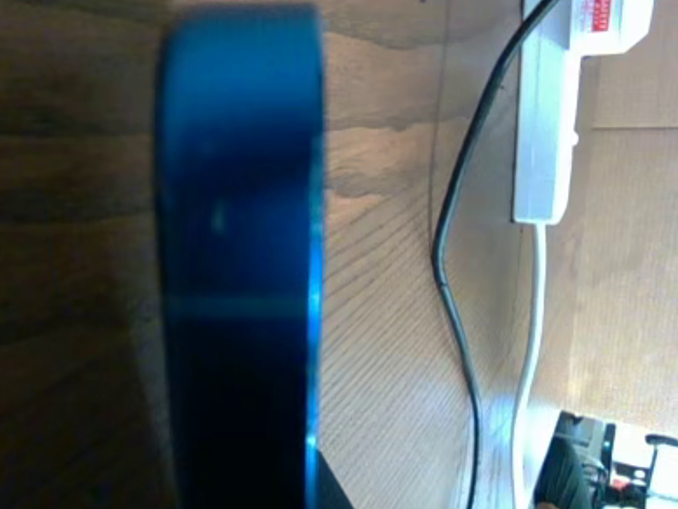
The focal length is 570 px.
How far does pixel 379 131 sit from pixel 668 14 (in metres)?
0.660

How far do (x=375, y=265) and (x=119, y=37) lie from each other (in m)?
0.126

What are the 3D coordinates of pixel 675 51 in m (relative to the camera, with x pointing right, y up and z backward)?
(0.381, 0.231, -0.703)

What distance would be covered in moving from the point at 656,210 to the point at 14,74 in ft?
2.673

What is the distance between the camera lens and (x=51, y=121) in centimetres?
8.0

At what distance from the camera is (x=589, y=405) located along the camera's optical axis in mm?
880

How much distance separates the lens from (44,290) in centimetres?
8.2

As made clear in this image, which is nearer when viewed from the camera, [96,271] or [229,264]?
[229,264]

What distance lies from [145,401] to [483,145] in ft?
0.813

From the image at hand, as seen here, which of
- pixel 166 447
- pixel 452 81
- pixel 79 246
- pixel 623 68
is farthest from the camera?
pixel 623 68

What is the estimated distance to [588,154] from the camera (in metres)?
0.746

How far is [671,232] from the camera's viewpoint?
759 mm

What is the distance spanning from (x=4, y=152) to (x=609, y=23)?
32.3 cm

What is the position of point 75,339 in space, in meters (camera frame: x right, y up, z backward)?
(-0.043, -0.014, -0.088)

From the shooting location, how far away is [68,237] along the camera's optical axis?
0.279ft

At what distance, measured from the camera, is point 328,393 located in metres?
0.176

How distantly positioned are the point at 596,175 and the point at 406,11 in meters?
0.660

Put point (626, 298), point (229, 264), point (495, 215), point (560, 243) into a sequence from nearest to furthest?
point (229, 264), point (495, 215), point (560, 243), point (626, 298)

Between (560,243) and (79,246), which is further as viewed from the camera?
(560,243)

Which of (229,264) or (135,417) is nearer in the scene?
(229,264)

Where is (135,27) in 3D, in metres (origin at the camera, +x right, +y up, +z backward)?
(-0.034, 0.038, -0.093)

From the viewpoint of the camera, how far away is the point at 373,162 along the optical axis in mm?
189

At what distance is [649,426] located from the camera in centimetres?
84.5
